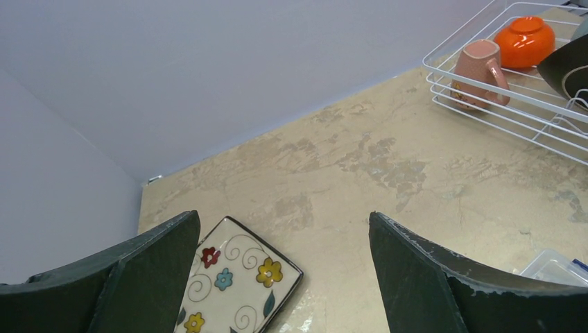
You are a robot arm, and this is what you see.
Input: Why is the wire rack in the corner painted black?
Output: It's white, not black.
Input: How far away from the viewer does the spot at (257, 72) sit? Use mm.
Output: Approximately 652 millimeters.
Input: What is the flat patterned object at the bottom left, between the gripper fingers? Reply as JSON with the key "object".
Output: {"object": "square plate with flowers"}
Input: please estimate depth for the pink cup @ (479, 73)
Use mm.
Output: Approximately 504 millimeters.
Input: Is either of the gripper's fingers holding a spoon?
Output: No, the gripper isn't holding a spoon.
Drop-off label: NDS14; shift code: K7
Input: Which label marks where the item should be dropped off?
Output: The drop-off label is NDS14.
Input: The orange bowl @ (528, 41) — depth? Use mm.
Output: Approximately 559 millimeters.
Input: Identify the one closer to the camera: the spot at (188, 225) or the white floral square plate @ (236, 284).
Output: The spot at (188, 225).
